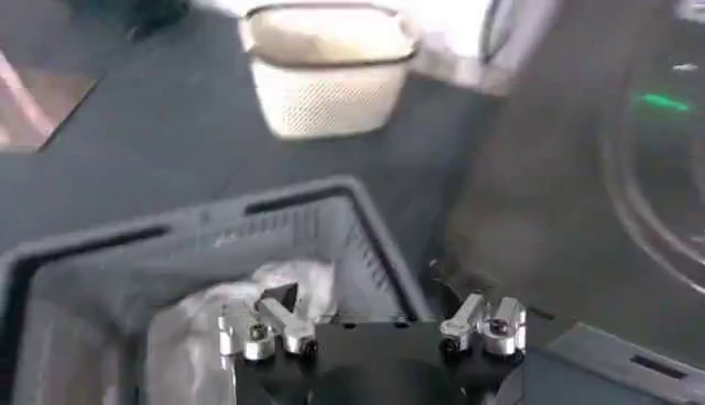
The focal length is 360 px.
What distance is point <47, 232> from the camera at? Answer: About 709 millimetres
